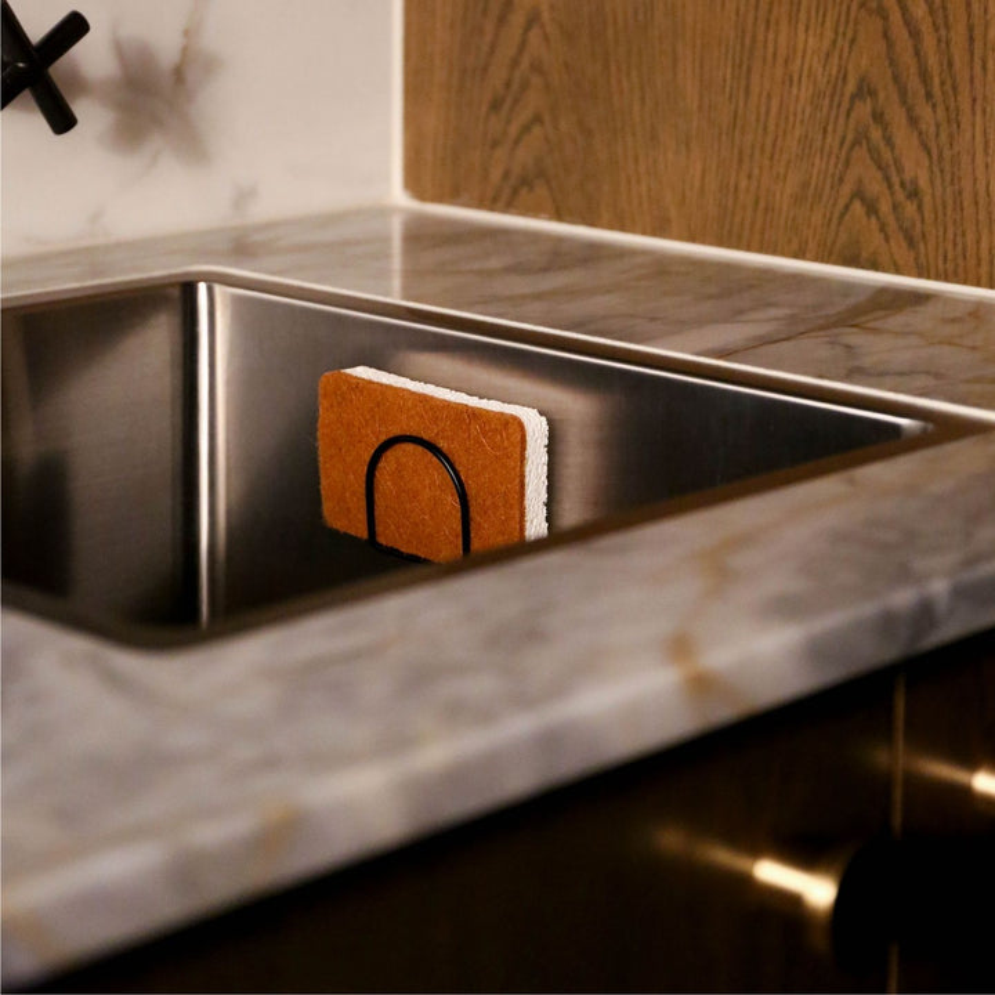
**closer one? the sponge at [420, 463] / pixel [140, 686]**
pixel [140, 686]

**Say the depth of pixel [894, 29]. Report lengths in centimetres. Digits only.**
121.2

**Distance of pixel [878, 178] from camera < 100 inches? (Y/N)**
Y.

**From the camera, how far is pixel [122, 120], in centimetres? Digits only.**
133.8

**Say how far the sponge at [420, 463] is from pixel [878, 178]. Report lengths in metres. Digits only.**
0.282

